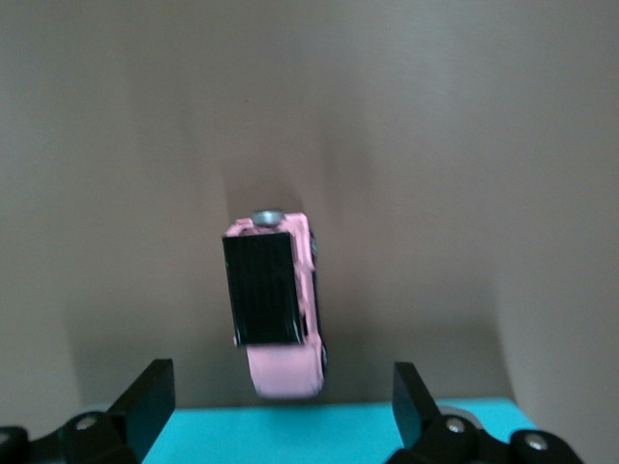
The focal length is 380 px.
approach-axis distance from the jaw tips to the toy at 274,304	0.06 m
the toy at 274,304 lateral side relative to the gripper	Left
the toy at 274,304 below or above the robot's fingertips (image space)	Above
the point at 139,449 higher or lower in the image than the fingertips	Lower
